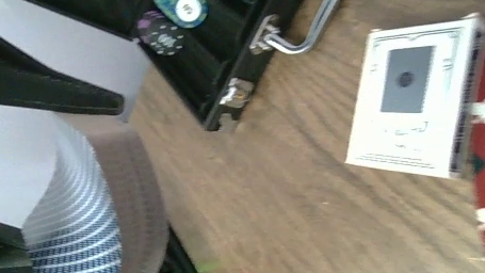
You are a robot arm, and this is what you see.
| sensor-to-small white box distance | 244mm |
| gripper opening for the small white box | 67mm |
